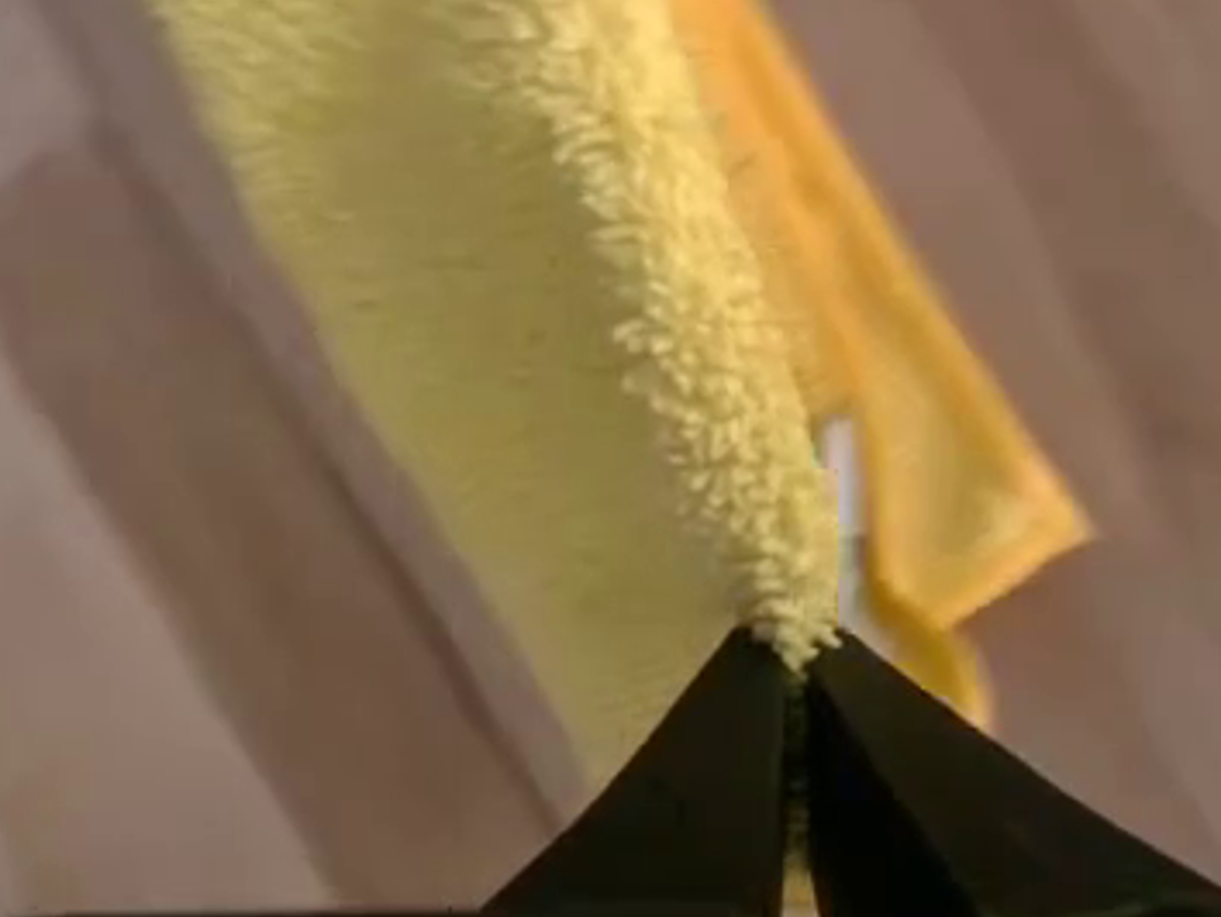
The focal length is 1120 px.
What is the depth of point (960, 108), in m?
0.154
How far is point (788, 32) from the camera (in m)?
0.157
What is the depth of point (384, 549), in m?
0.185
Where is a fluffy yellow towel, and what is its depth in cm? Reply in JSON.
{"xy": [570, 291], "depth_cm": 14.9}
